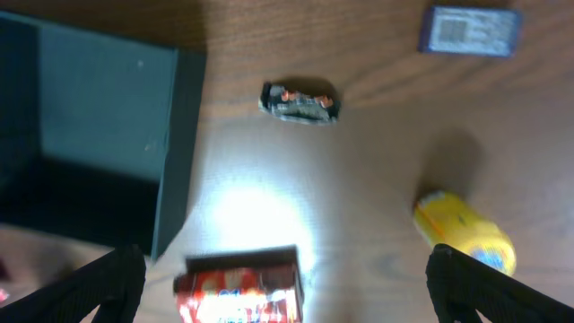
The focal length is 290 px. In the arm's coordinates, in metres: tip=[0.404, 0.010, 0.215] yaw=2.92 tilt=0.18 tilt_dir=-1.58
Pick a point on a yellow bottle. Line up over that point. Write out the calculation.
Yellow bottle: pixel (449, 224)
Where the gripper would land: (293, 139)
Offset right in the image ≈ 0.145 m
Offset up in the image ≈ -0.066 m
Image right, in the arm's axes = (cos(yaw), sin(yaw)) = (cos(2.92), sin(2.92)) = (-0.976, 0.220)
Image up, in the arm's axes = (-sin(yaw), cos(yaw)) = (-0.220, -0.976)
Move = offset right × image right + offset up × image up = 0.145 × (-0.976, 0.220) + (-0.066) × (-0.220, -0.976) = (-0.127, 0.096) m
Goal = tip + move = (0.404, 0.010) + (-0.127, 0.096) = (0.277, 0.106) m
Distance to move = √((-0.127)² + 0.096²) = 0.159 m
Lined up already (within 0.02 m)? 0.159 ≥ 0.02, so no
